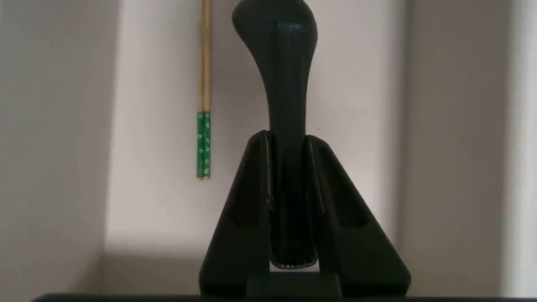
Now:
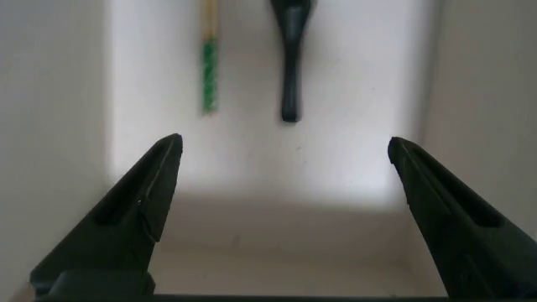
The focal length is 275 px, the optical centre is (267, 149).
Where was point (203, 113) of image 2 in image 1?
[200, 177]
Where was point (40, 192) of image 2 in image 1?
[39, 268]
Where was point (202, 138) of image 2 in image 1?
[197, 202]
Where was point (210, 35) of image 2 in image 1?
[203, 109]
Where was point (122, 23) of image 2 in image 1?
[125, 100]
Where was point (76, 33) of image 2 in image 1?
[84, 115]
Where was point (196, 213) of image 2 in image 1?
[191, 277]
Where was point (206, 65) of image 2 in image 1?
[201, 135]
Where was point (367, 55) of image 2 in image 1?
[346, 123]
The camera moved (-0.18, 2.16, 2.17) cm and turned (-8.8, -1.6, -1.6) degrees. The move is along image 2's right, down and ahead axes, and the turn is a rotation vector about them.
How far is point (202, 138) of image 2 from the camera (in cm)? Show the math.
Match in image 1: (197, 202)
Lens distortion: small
Without the rotation = (197, 202) rotated by (8.8, 1.6, 1.6) degrees = (205, 157)
Disparity in y = 157 - 138 = 19 px
Pixels from centre = 157 - 149 = 8 px
Depth = (focal length * move down - pixels from centre * move ahead) / disparity = (275 * 2.16 - 8 * 2.17) / 19 = (594 - 17.36) / 19 = 576.64 / 19 = 30.3 cm
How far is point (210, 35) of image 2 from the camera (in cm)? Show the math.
Match in image 1: (203, 109)
Lens distortion: small
Without the rotation = (203, 109) rotated by (8.8, 1.6, 1.6) degrees = (211, 63)
Disparity in y = 63 - 35 = 28 px
Pixels from centre = 63 - 149 = -86 px
Depth = (focal length * move down - pixels from centre * move ahead) / disparity = (275 * 2.16 - (-86) * 2.17) / 28 = (594 - (-186.62)) / 28 = 780.62 / 28 = 27.9 cm
